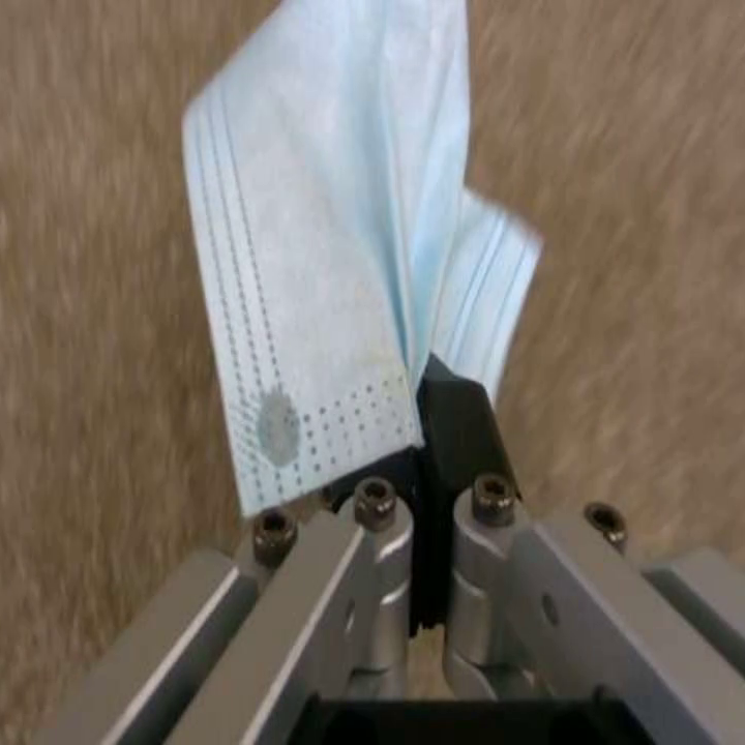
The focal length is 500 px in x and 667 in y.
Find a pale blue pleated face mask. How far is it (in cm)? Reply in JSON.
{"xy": [353, 262], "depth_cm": 12.7}
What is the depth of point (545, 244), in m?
0.147
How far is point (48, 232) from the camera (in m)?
0.137
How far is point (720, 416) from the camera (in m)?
0.137
